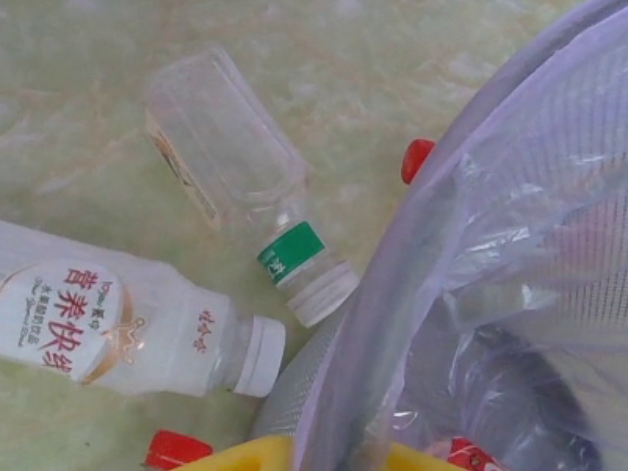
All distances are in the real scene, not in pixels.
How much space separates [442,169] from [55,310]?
233 mm

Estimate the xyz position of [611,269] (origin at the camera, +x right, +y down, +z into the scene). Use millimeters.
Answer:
(108, 13, 223)

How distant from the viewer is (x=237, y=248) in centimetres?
36.9

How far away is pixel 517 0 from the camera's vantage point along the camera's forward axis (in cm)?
49.4

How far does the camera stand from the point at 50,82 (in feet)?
1.223

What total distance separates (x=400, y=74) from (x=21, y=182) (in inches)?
10.28

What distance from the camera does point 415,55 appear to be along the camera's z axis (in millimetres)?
450

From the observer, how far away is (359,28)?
1.459 feet

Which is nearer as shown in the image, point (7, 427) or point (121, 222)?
point (7, 427)

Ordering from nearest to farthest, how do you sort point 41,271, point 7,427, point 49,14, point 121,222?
point 41,271, point 7,427, point 121,222, point 49,14

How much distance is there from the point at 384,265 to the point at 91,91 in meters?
0.343

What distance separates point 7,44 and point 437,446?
0.342 meters

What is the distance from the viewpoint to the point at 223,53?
351mm

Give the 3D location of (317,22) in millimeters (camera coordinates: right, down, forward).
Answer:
(2, -151, 437)

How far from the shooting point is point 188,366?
0.959ft

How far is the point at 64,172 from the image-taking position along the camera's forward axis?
0.357 m

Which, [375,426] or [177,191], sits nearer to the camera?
[375,426]

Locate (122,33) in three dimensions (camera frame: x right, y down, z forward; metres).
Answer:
(-0.123, -0.130, 0.395)

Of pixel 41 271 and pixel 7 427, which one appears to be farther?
pixel 7 427

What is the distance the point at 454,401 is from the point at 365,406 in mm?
277

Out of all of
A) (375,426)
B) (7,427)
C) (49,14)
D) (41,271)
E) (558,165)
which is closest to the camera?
(375,426)

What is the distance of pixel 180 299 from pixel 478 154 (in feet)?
0.736

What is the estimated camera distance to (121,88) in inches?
15.08
